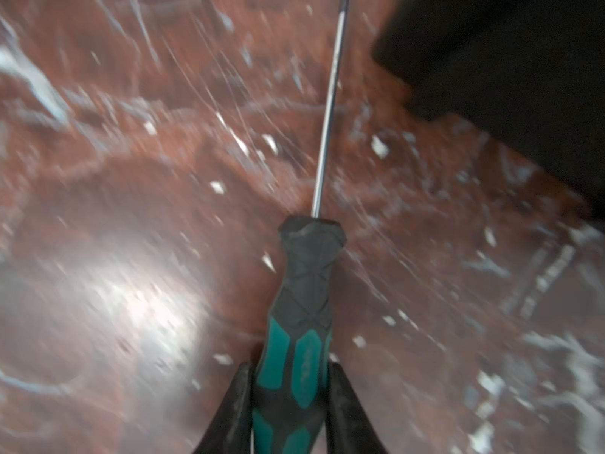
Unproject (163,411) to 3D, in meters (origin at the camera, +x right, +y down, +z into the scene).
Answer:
(-0.054, 0.066, 0.095)

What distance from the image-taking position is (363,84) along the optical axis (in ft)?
0.330

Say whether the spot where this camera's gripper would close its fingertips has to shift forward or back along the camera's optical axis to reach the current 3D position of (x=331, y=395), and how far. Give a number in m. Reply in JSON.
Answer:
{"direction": "back", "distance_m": 0.019}

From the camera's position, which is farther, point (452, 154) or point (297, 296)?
point (452, 154)

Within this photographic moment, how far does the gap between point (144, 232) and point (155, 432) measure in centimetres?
7.2

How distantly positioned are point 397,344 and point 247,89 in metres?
0.112

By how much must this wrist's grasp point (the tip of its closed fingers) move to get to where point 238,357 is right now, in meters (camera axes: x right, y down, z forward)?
(-0.018, -0.003, 0.004)

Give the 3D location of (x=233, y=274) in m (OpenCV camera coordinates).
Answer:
(-0.027, 0.017, 0.096)

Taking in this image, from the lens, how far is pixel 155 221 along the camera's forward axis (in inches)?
3.59

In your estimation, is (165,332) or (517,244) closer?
(165,332)

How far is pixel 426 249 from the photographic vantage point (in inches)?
4.25

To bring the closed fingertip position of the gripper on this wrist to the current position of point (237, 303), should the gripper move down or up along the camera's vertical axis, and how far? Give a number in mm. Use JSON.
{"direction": "up", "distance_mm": 23}

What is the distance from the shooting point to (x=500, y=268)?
11.3cm

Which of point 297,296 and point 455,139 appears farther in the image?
point 455,139

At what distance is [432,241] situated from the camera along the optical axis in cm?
10.8

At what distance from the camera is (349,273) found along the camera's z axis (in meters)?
0.103

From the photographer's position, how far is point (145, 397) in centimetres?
9.4

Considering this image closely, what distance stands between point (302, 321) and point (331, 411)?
0.079 ft

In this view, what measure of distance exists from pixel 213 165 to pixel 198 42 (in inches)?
1.63

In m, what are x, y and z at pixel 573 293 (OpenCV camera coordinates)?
(0.118, 0.027, 0.119)

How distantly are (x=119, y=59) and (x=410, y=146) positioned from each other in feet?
0.368

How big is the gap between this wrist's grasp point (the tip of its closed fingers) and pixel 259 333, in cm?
1.6

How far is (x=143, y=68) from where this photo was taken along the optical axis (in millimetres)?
88

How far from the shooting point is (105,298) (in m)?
0.090
